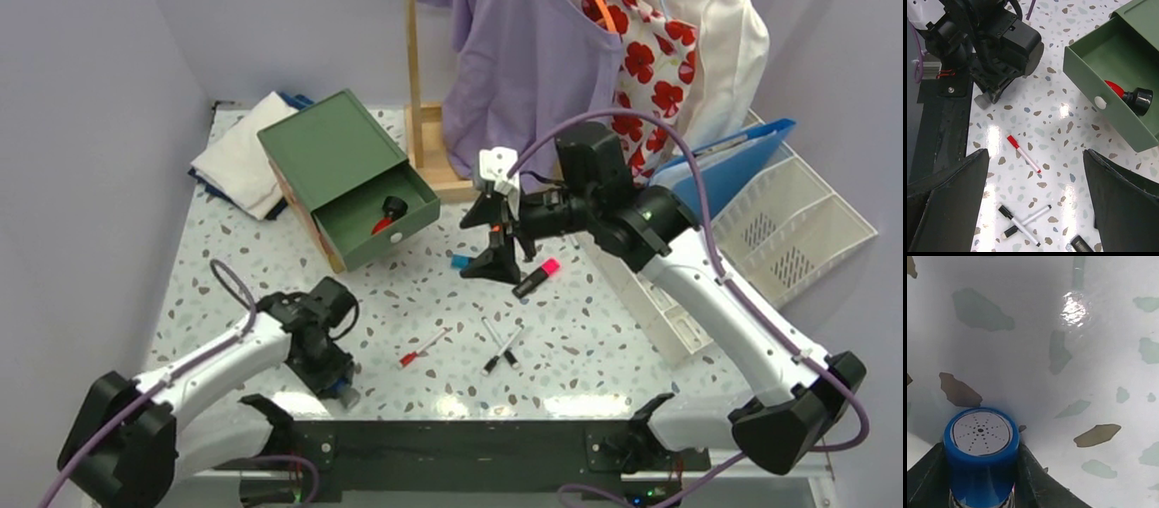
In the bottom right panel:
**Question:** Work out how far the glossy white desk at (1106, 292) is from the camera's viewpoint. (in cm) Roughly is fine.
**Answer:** 10 cm

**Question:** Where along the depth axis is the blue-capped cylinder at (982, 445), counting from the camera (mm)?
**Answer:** 117 mm

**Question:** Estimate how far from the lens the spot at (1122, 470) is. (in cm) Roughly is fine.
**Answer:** 16 cm

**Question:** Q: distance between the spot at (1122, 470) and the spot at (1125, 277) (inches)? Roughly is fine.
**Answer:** 4 in

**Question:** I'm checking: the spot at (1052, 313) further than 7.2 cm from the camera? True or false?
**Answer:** true

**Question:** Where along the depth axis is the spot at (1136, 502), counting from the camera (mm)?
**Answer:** 185 mm

